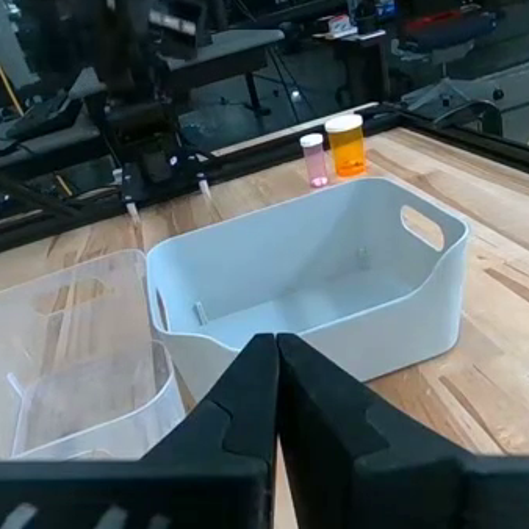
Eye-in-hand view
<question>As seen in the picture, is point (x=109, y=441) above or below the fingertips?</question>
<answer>Below.</answer>
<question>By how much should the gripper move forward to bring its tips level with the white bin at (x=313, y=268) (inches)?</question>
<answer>About 11.8 in.</answer>
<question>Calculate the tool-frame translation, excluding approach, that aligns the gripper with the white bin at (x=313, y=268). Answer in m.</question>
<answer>Right: 0.055 m, then down: 0.093 m.</answer>
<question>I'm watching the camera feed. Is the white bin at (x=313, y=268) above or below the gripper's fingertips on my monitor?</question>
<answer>Above.</answer>
